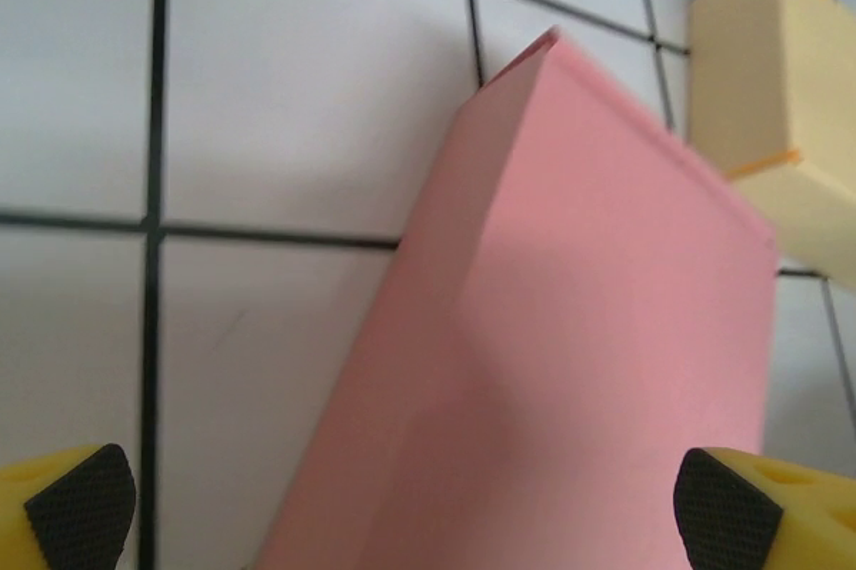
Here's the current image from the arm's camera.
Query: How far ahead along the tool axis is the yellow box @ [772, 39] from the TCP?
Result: 0.165 m.
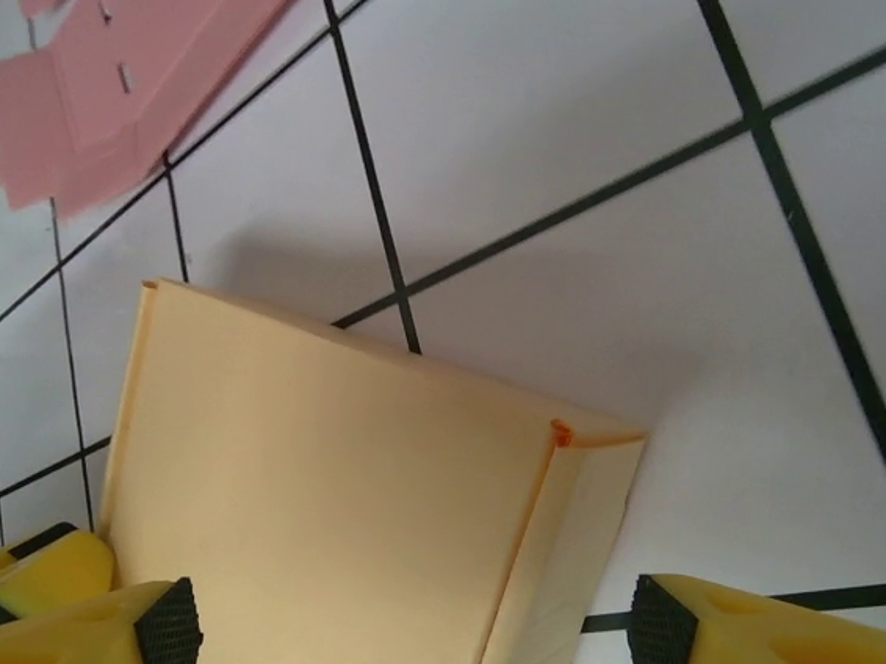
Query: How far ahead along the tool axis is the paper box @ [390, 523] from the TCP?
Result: 0.039 m.
